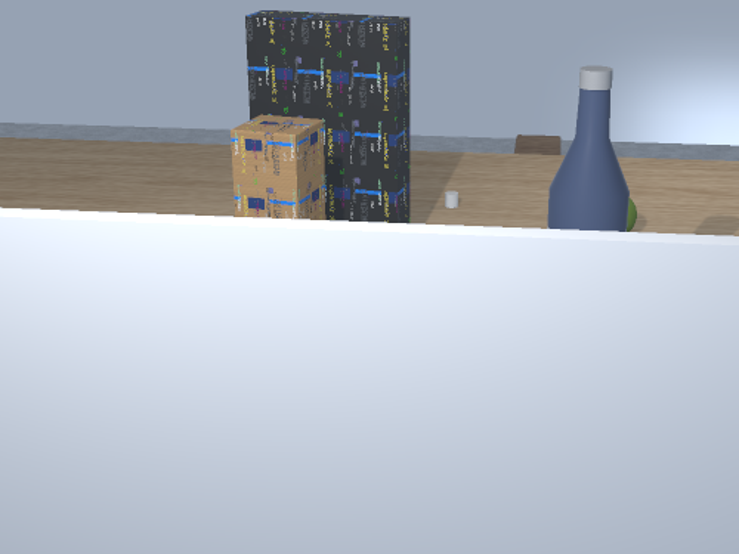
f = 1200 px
What depth does the camera see the box at [346, 93] at (feet)? Format: JSON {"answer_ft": 4.7}
distance camera the spot at [544, 148]
Report lengths in feet. Format: JSON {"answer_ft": 9.1}
What's the spatial distance between the spot at [376, 18] and the box at [346, 93] (feet)? Format: JSON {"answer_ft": 0.3}
From where this photo was taken, how far away is the spot at [302, 186] (feet)? Format: JSON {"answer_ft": 4.2}
What's the depth to the spot at [376, 18] (feet)? Format: JSON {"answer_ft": 4.7}
How far would I have to move to get from the spot at [544, 148] to the spot at [528, 206] in a straight line (feet)? Format: JSON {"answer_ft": 3.5}
